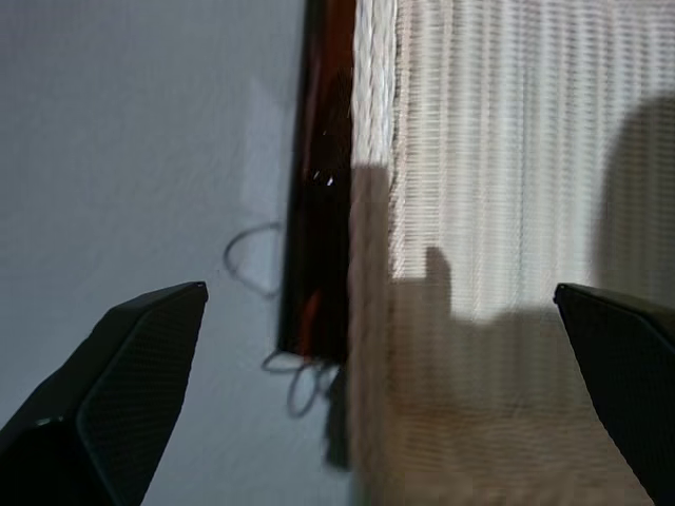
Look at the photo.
what is distance of the surface at (362, 300) to the camera
Report lengths in mm.
191 mm from the camera.
What's the range from the camera to the surface at (415, 33) in mm?
Estimated at 241 mm.
Who is nearer to the camera, the surface at (613, 246) or the surface at (98, 404)?
The surface at (98, 404) is nearer the lens.
